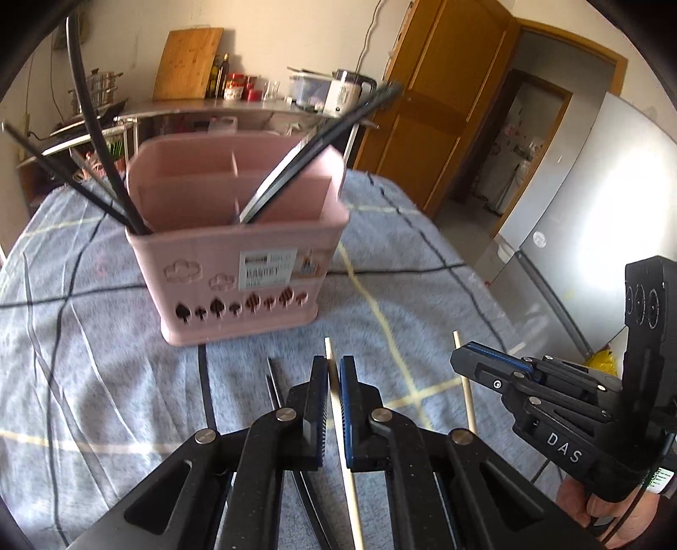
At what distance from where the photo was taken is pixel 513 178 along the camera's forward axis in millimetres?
2926

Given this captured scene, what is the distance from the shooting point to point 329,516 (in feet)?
0.433

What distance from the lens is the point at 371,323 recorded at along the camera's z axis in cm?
25.3

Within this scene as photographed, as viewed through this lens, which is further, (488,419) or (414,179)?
(414,179)

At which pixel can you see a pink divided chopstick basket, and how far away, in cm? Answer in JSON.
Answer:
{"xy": [237, 254], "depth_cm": 15.0}

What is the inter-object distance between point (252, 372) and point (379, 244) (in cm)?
23.9

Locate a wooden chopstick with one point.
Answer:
(337,406)

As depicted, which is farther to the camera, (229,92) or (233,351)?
(229,92)

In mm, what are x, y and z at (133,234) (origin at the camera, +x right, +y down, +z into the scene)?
(-114, -35, 111)

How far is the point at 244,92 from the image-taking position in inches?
38.40

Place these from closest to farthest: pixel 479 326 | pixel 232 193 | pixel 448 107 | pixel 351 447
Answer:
pixel 351 447 → pixel 232 193 → pixel 479 326 → pixel 448 107

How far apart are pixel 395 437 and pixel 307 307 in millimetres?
171

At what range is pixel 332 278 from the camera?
0.284 meters

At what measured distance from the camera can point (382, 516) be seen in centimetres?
13.8

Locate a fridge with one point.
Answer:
[584,220]

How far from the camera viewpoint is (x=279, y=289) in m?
0.195

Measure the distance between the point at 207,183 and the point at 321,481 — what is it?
0.218 m

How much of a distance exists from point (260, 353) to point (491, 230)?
3.260 metres

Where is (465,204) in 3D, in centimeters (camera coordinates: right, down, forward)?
(167.5, -119.1, 290.8)

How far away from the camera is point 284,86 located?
1.066m
